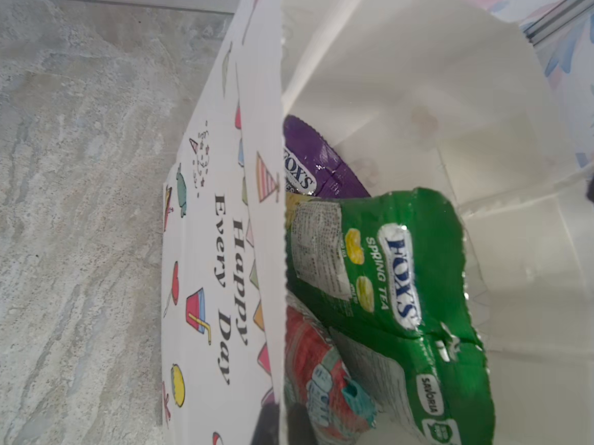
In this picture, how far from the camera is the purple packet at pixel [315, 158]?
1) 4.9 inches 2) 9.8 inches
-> 2)
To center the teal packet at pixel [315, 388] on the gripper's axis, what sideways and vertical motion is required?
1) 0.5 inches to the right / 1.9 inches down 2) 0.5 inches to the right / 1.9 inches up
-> 1)
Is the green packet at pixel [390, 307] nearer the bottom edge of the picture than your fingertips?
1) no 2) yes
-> 1)
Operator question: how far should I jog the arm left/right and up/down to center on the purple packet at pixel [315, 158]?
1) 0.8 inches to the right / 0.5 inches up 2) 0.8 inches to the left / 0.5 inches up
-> 1)
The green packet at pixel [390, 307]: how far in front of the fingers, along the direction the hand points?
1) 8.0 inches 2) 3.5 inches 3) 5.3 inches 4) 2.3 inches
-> 4)
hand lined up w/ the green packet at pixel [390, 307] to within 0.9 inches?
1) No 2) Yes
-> 1)
